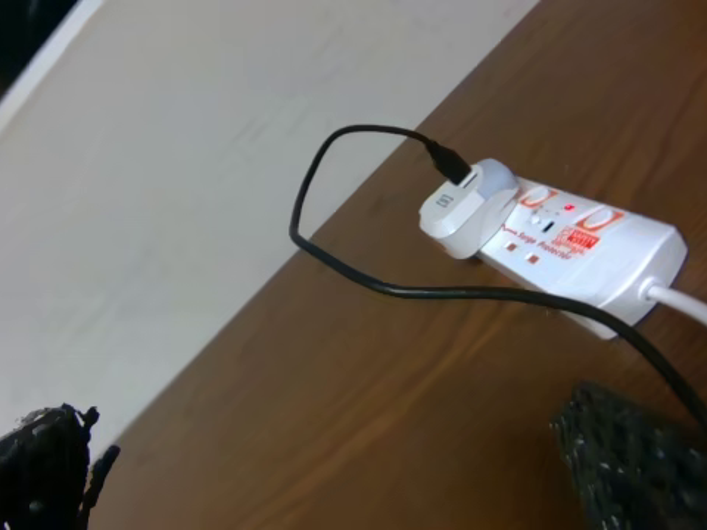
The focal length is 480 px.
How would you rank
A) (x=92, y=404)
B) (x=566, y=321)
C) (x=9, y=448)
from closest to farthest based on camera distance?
1. (x=9, y=448)
2. (x=566, y=321)
3. (x=92, y=404)

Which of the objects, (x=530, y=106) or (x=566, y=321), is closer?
(x=566, y=321)

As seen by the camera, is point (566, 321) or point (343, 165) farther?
point (343, 165)

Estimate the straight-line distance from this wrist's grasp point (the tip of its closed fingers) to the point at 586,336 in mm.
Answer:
222

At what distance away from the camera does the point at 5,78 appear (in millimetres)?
486

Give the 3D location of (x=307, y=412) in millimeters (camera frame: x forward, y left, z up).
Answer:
(397, 39, -123)

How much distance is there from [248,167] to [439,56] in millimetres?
268

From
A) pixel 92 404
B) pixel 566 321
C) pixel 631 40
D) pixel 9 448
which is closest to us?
pixel 9 448

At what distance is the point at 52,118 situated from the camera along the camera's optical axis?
1.622 feet

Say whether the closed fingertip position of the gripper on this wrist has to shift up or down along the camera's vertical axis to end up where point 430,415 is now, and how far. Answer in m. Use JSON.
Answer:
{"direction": "down", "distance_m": 0.061}

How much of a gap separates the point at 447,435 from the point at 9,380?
23.11 inches

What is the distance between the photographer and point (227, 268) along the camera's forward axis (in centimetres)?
60.5

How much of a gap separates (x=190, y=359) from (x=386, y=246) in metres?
0.336

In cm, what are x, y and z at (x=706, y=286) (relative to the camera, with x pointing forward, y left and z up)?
(24.7, -17.0, -1.0)

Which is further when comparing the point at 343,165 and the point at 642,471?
the point at 343,165

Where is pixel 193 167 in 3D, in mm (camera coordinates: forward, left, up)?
(551, 190, 116)

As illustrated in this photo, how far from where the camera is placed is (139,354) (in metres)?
0.615

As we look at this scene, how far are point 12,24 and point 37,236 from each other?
23.1cm

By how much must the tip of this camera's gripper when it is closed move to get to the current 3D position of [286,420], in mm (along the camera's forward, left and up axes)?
(314, 49, -99)

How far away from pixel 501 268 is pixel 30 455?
0.983ft

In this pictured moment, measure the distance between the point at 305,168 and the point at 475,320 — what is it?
0.332 metres

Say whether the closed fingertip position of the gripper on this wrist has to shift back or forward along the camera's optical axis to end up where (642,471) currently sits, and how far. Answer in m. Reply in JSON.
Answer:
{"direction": "back", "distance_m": 0.022}

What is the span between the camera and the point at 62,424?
0.084 m

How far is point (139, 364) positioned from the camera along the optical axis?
24.44 inches

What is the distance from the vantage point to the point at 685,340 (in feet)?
0.775

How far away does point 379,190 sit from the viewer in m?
0.577

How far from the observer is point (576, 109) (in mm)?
409
